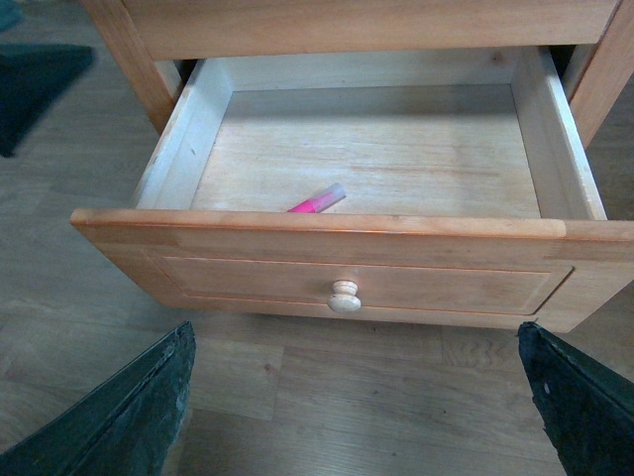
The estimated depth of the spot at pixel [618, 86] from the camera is 326 mm.
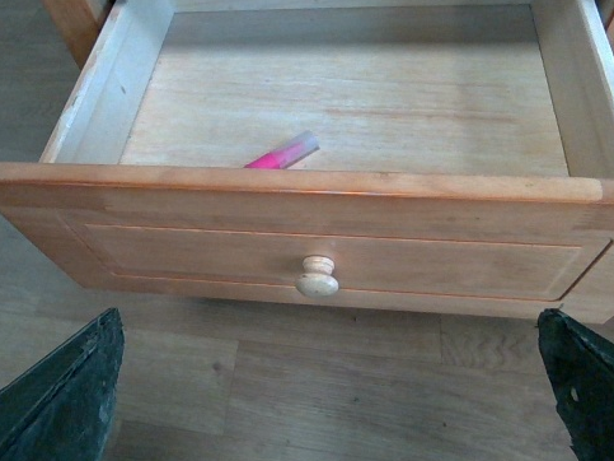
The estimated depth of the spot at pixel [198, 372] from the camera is 604 mm.
